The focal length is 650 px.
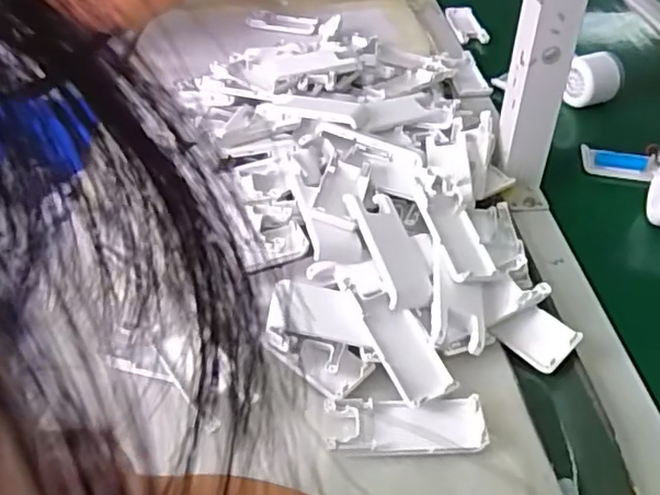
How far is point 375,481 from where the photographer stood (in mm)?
419

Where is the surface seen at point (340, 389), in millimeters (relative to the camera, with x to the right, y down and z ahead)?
(7, 99, 454)

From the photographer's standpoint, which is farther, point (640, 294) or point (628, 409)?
point (640, 294)

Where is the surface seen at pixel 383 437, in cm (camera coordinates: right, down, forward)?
(3.5, 12.6, 43.3)

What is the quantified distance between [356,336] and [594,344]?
0.185 meters

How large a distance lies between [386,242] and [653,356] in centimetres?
27.5

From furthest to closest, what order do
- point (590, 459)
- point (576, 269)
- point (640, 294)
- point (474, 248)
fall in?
point (640, 294) → point (576, 269) → point (474, 248) → point (590, 459)

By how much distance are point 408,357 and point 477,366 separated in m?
0.056

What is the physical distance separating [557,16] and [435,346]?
29.0 centimetres

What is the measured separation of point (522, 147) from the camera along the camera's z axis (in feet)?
1.994

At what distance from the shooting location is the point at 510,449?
43.5cm

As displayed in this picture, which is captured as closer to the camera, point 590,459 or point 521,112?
point 590,459

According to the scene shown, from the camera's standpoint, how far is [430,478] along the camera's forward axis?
0.421 metres

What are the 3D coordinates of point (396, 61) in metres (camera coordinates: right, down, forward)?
(0.083, -0.232, 0.800)

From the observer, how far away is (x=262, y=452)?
426mm

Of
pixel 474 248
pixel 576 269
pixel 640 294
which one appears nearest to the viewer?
pixel 474 248

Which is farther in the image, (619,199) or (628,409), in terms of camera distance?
(619,199)

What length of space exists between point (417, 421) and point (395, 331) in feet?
0.210

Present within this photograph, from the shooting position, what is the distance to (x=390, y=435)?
0.433m

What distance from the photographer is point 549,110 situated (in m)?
0.579

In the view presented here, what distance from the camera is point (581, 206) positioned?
663mm

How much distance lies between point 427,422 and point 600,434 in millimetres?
113

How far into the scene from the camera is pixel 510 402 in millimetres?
460
